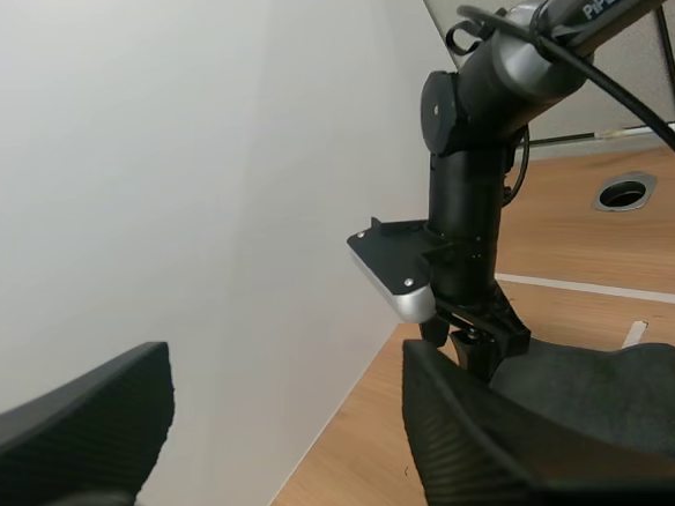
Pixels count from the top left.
Query: how about the spot at [495, 295], is it farther than 20 centimeters from the camera
Write 1 for yes and 0 for no.
Result: 1
Query: Given the spot at [595, 17] and the spot at [283, 96], return the one closer to the camera.
Result: spot at [595, 17]
Query: So how far away from us is the spot at [260, 99] in this picture? Use centimeters. Leave out the unit.
Result: 52.0
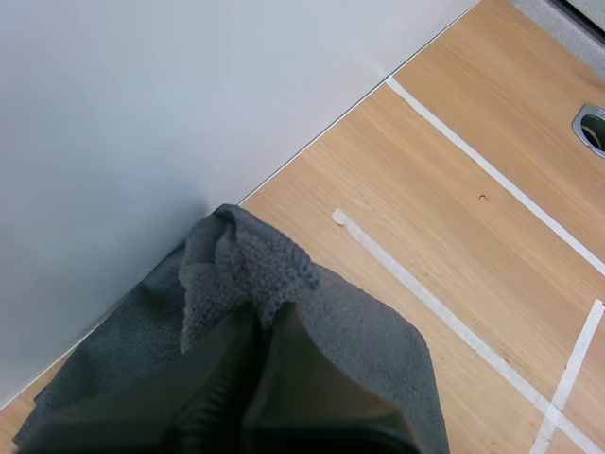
Query: how about the spot at [591, 196], is it farther than 70 centimeters from the camera
Write 1 for yes and 0 for no.
Result: 0
Query: Given the spot at [455, 392] and the spot at [107, 259], return the one closer to the camera.
Result: spot at [107, 259]
Query: So how far away from us is the spot at [579, 28] in this picture? Use centimeters. Leave out the unit.
Result: 47.8
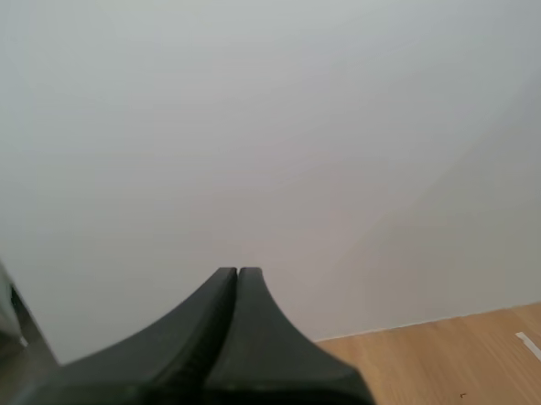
Query: how about the spot at [458, 2], is it farther than 30 centimeters from the camera
Write 1 for yes and 0 for no.
Result: 1
Query: So how far away from us is the spot at [455, 124] in this picture? Use centimeters. Leave out the unit.
Result: 49.5
